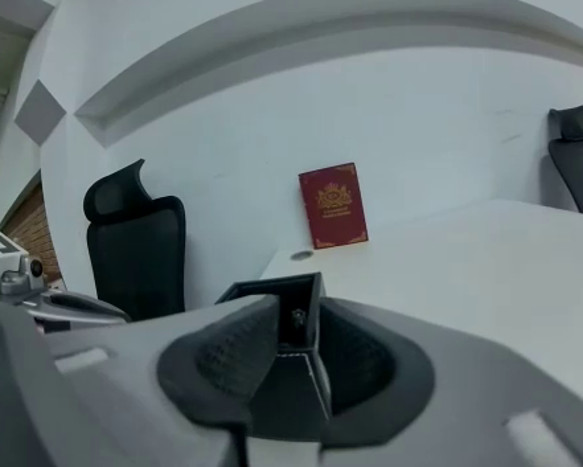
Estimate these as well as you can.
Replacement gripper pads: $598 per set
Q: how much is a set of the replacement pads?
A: A set of replacement gripper pads costs $598.
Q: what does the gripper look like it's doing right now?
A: Gripping or reaching for a black box
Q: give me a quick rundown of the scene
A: A wide-angle view from a gripper over a white table, with an open black box sitting between its dark fingers. A dark red book with gold decoration stands further back against a white wall. Black office chairs are visible on the left and at the right edge.
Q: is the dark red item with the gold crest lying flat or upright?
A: Standing upright
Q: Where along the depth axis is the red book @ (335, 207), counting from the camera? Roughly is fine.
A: 528 millimetres
